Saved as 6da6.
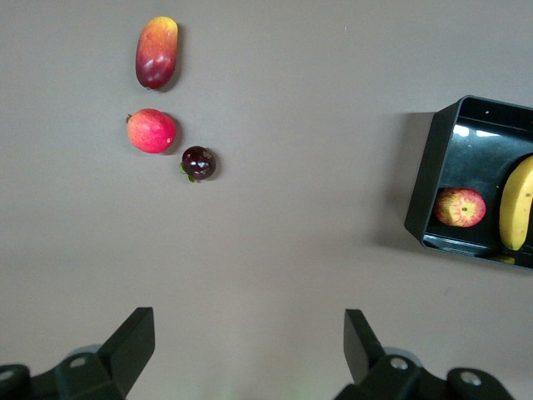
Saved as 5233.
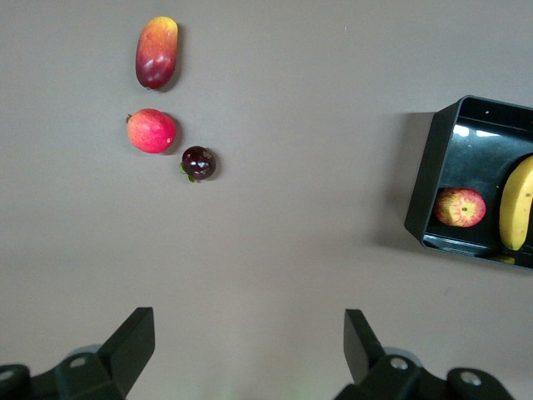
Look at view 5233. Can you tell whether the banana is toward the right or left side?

right

